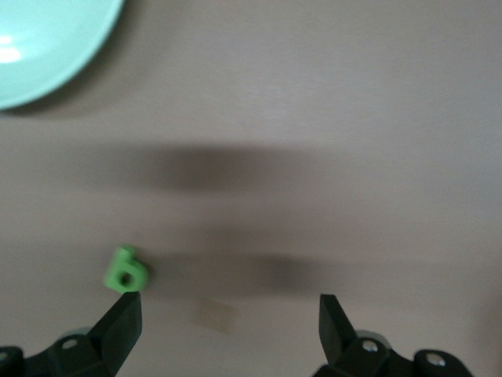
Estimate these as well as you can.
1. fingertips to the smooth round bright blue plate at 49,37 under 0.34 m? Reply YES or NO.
YES
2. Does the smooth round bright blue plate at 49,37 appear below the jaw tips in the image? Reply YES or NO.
NO
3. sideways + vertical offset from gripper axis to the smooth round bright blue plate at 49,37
left: 0.116 m and up: 0.151 m
